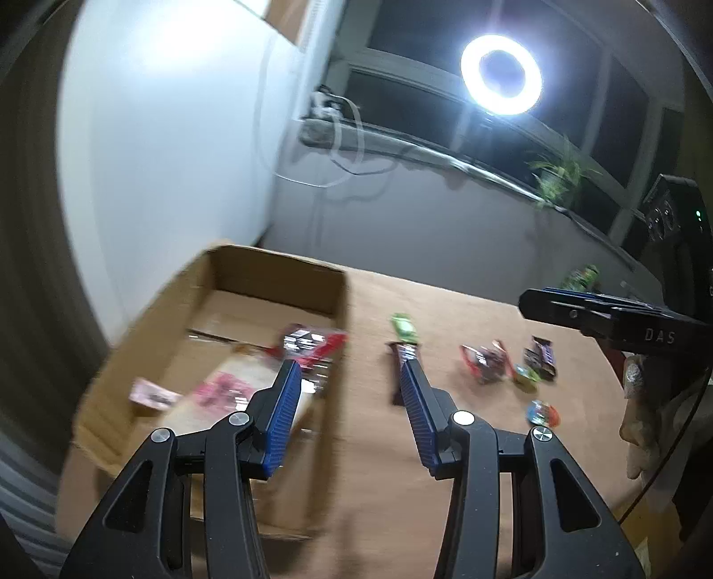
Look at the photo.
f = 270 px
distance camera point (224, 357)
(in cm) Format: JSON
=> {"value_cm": 23.8}
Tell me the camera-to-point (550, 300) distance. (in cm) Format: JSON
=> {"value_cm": 12.8}
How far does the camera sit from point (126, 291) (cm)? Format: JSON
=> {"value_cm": 21.9}
